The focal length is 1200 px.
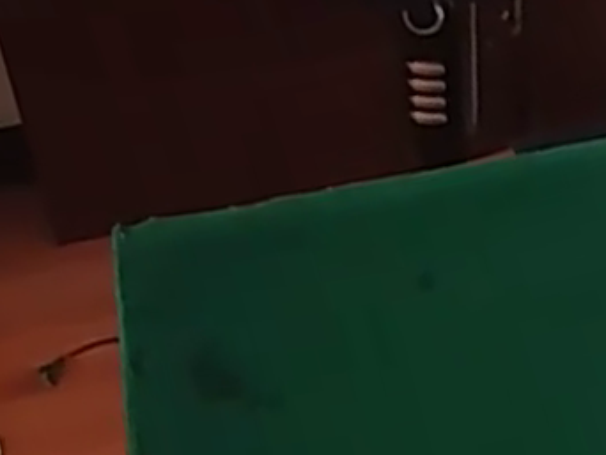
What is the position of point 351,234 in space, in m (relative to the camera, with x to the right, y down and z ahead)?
(0.027, 0.004, 0.656)

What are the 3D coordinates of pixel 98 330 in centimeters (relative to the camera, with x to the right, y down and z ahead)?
(-28.8, 14.7, 173.2)

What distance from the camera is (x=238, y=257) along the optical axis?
0.655 meters

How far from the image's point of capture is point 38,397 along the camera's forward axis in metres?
1.686

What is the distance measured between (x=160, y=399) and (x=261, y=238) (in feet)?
0.442

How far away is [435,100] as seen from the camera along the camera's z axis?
1139mm

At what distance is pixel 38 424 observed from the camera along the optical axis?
1.660 metres

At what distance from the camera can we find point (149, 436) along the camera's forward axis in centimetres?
54.4

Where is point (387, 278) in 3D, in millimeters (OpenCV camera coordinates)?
(44, 27, 618)

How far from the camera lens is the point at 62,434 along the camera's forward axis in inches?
65.17

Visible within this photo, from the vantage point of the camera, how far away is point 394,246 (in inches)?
25.19

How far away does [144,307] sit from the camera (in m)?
0.633

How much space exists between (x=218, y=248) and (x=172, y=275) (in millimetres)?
31

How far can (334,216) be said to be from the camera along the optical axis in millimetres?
673
